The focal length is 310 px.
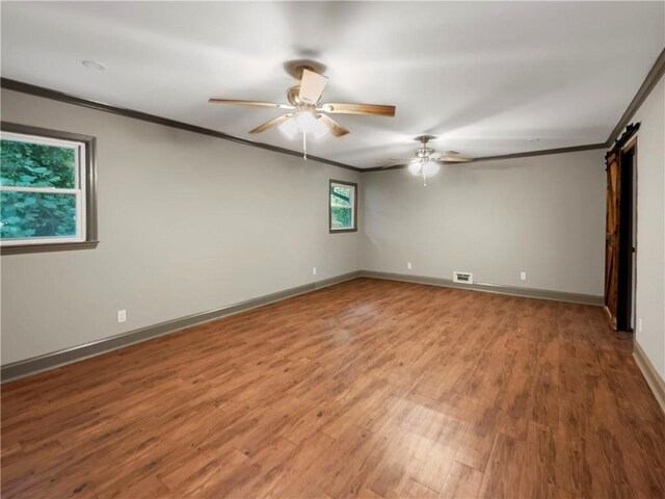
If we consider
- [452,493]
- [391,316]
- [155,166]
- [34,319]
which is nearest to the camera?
[452,493]

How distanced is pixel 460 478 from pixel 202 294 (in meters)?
3.39

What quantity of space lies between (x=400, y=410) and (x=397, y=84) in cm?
254

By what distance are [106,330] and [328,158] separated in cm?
426

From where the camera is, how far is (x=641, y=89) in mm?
2666

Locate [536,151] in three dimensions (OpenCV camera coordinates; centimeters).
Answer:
(330, -159, 507)

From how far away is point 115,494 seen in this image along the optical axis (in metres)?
1.54

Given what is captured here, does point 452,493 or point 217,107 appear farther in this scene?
point 217,107

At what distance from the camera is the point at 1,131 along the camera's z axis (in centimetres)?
252

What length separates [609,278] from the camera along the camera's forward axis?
418 cm

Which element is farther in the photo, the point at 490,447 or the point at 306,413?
the point at 306,413

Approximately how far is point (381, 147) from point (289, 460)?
4243 millimetres

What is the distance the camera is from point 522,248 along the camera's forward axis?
17.6ft

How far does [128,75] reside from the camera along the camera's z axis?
250cm

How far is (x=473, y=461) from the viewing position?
68.4 inches

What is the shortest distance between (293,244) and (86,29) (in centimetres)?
376

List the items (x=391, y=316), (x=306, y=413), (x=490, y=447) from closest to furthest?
(x=490, y=447), (x=306, y=413), (x=391, y=316)

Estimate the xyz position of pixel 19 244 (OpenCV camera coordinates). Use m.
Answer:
(-2.60, -0.04, 2.61)

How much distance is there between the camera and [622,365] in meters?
2.85

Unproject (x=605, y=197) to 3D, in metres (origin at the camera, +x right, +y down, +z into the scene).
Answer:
(4.05, -0.78, 4.67)

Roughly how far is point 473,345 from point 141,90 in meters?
4.04

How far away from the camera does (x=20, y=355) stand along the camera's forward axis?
104 inches

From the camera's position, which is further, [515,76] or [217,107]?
[217,107]
